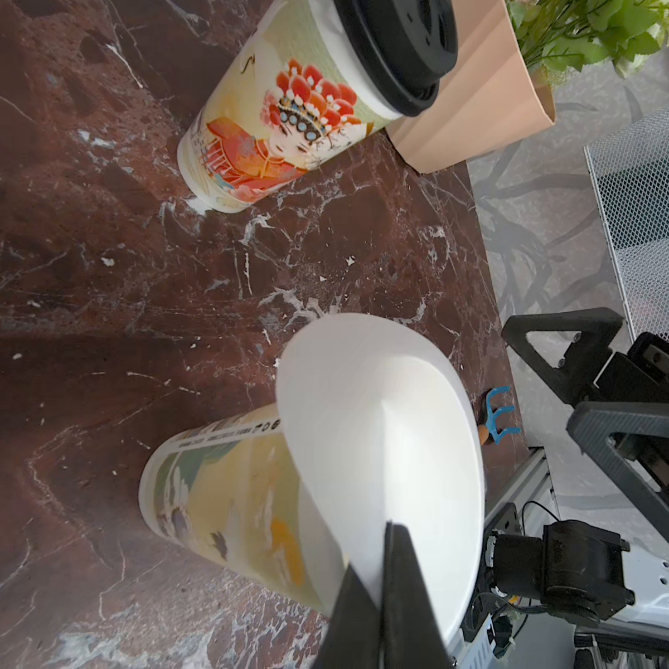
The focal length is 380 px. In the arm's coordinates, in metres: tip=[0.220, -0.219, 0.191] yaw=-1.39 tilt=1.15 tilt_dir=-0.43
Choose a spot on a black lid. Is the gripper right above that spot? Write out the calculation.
Black lid: at (402, 33)
Spot straight below the gripper: (233, 531)
Error right in the image: about 0.005 m
Error up in the image: about 0.185 m
Image right, in the arm's axes = (cos(yaw), sin(yaw)) = (cos(-1.39), sin(-1.39)) = (0.180, -0.984)
Image up, in the arm's axes = (-sin(yaw), cos(yaw)) = (0.984, 0.180)
Move = error right * image right + error up * image up = 0.005 * (0.180, -0.984) + 0.185 * (0.984, 0.180) = (0.183, 0.028) m
Goal = tip + move = (0.220, -0.219) + (0.183, 0.028) = (0.403, -0.191) m
Length of the move = sqrt(0.183^2 + 0.028^2) = 0.185 m
Lined up (within 0.02 m)? 0.185 >= 0.02, so no
